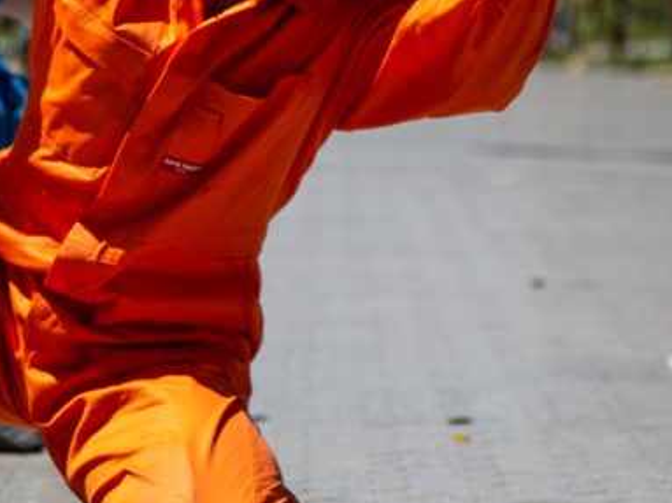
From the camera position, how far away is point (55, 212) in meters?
4.48

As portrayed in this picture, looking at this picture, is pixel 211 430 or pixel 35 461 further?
pixel 35 461

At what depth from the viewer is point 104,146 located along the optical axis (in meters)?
4.39

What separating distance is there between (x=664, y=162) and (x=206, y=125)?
653 inches

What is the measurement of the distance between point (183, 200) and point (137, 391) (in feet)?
1.06

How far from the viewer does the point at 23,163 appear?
4539mm

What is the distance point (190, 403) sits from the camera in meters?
4.39

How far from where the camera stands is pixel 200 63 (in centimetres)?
430

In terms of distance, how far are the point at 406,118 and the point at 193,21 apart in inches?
14.4

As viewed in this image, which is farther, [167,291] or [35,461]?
[35,461]

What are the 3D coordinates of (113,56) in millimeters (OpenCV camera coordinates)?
(-352, -307, 4349)

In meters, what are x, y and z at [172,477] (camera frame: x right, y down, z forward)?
(-0.25, 0.35, 4.26)

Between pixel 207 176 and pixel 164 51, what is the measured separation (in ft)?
0.69

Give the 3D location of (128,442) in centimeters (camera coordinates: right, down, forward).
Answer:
(-32, 30, 434)

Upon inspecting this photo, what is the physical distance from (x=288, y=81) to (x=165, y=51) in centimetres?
20

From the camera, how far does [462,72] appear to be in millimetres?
4148

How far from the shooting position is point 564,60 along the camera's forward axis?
228ft

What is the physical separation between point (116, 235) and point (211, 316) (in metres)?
0.24

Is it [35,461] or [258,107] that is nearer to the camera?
[258,107]

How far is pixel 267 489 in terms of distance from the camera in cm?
430

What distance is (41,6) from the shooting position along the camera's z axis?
15.1ft
